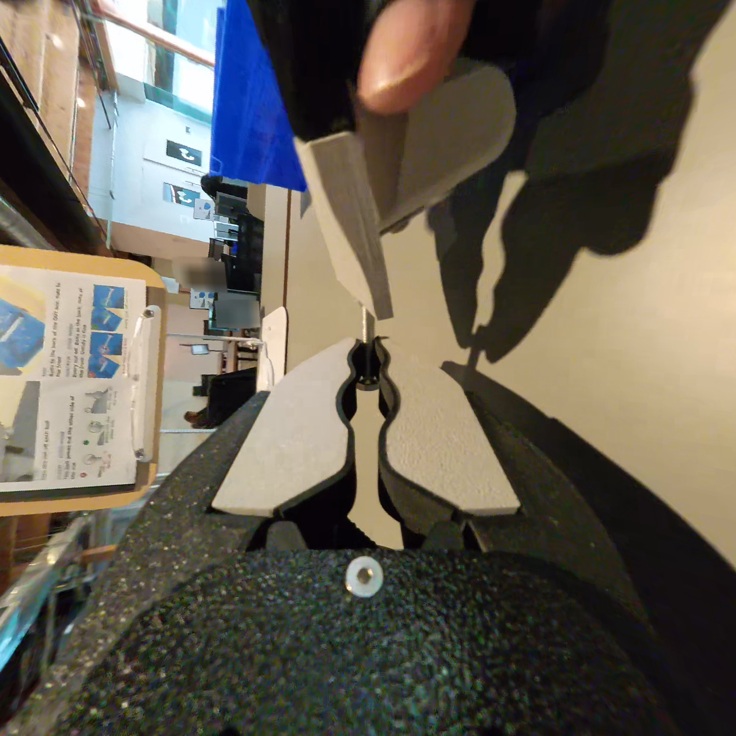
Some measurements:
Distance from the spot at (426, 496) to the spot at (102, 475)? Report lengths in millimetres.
517
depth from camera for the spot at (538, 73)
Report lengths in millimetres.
122
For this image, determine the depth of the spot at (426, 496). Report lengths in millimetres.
67
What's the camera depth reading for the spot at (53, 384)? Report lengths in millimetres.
398
